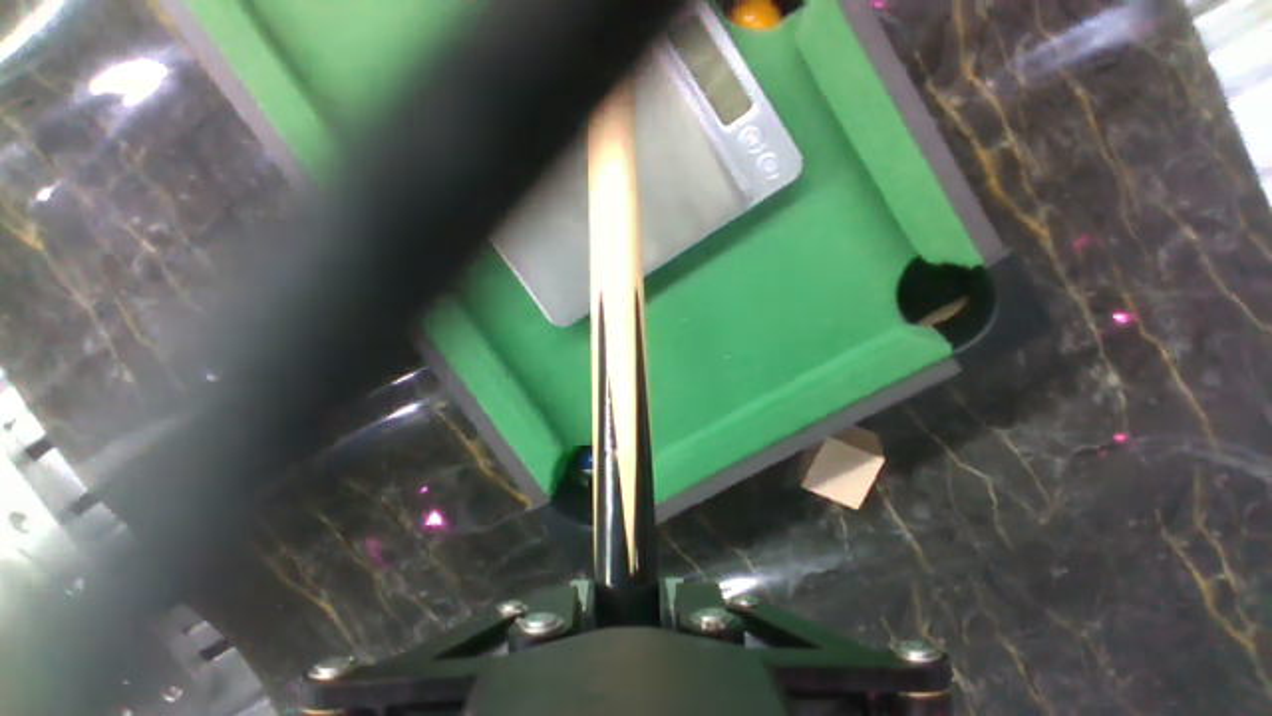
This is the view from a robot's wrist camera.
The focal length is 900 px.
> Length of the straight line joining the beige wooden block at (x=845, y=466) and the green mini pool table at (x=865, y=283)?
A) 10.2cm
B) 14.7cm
A) 10.2cm
